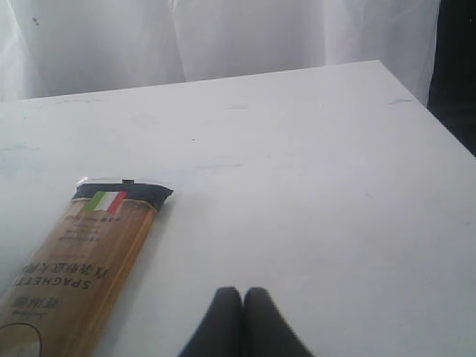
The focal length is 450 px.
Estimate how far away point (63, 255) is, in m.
0.35
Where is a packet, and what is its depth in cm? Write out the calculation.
Location: (68, 286)
Edges: (6, 292), (98, 336)
Apparent size = √((98 - 6)² + (336 - 292)²) = 102 px
Real size ≈ 7.5 cm
Depth = focal length × real size / apparent size = 450 × 7.5 / 102 = 33.1 cm
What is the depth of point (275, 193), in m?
0.45
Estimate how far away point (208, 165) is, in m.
0.50
